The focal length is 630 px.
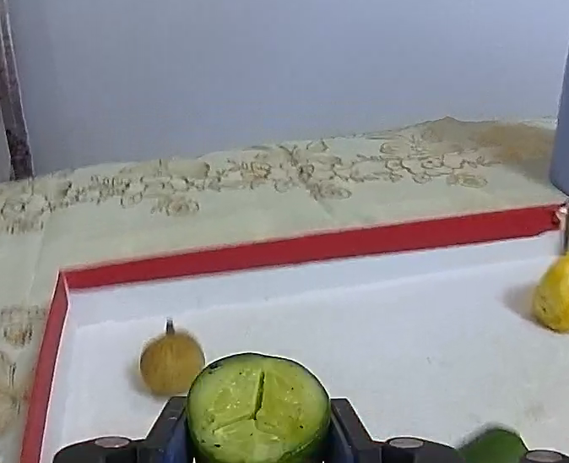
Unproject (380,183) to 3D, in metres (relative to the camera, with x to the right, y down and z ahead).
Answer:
(0.080, -0.040, 0.523)

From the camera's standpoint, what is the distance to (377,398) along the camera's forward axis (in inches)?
11.03

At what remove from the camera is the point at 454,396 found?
0.917 feet

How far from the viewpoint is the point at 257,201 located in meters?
0.488

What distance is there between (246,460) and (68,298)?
23.8 centimetres

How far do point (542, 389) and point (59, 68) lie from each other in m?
1.167

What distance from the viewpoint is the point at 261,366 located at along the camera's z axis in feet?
0.460

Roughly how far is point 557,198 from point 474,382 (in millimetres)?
265

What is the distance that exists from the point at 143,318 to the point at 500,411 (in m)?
0.195

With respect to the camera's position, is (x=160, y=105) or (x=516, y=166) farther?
(x=160, y=105)

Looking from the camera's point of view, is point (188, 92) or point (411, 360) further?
point (188, 92)

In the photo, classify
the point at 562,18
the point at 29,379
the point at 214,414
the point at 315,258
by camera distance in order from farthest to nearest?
1. the point at 562,18
2. the point at 315,258
3. the point at 29,379
4. the point at 214,414

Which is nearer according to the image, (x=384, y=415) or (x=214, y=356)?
(x=384, y=415)

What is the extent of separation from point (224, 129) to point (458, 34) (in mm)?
481

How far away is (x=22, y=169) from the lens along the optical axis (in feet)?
4.026

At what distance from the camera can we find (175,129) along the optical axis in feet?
4.034

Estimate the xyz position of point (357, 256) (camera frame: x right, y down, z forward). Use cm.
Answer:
(4.2, 1.4, 36.4)

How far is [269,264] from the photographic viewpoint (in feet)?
1.164

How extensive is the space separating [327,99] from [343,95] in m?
0.030

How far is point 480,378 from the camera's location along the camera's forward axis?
290 millimetres

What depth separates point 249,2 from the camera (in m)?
1.107

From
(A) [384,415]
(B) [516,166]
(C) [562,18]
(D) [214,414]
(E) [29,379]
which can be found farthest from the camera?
(C) [562,18]

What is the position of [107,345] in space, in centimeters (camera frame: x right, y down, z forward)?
(-9.4, 6.0, 32.3)
